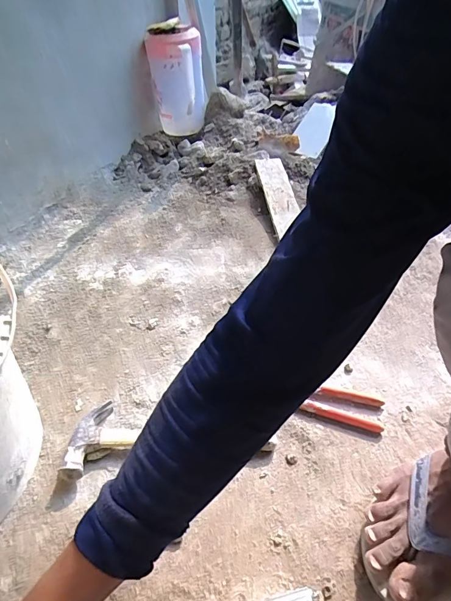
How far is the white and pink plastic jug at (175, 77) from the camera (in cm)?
108.8
